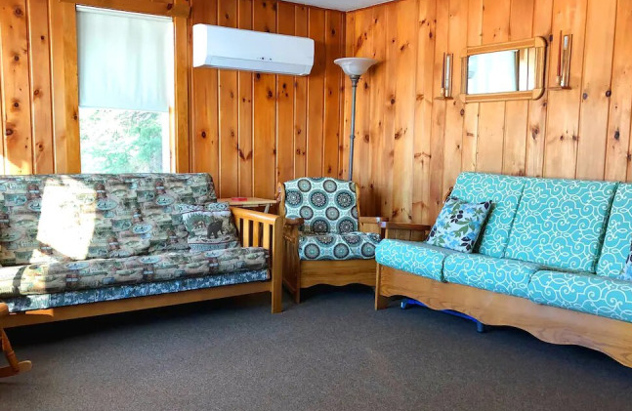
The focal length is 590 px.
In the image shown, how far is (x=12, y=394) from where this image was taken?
7.94 feet

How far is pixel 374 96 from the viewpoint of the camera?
196 inches

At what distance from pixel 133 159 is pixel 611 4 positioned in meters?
3.23

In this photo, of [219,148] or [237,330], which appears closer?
[237,330]

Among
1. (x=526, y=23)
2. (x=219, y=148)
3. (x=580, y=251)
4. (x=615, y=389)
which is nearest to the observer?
(x=615, y=389)

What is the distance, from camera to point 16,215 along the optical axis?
130 inches

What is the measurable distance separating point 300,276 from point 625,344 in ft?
6.52

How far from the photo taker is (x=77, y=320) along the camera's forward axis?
11.4ft

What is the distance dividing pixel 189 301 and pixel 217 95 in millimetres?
1796

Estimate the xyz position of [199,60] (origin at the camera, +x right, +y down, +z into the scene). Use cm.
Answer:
(-85, -106, 431)

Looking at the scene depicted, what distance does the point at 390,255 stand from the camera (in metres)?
3.68

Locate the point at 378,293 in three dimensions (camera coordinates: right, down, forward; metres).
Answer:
(0.40, 0.57, 3.85)

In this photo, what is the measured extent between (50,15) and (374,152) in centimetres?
263

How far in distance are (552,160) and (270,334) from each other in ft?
6.76

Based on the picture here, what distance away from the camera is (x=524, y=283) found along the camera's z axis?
2.97 meters

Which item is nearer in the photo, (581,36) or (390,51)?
(581,36)

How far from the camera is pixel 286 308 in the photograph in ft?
12.6

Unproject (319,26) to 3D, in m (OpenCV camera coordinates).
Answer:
(0.03, -1.49, 4.99)

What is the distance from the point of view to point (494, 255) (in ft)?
11.9

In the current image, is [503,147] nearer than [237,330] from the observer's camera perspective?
No

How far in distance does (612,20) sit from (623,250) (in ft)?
4.35

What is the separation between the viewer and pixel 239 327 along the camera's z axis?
341cm

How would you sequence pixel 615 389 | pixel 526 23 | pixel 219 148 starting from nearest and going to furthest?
pixel 615 389 < pixel 526 23 < pixel 219 148
